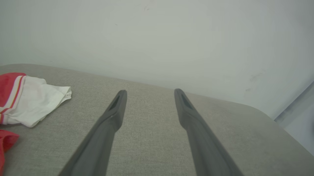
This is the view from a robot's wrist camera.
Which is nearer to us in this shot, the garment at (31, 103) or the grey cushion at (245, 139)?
The garment
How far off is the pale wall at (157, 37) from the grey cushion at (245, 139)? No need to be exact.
49 centimetres
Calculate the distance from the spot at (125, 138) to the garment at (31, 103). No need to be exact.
19 centimetres
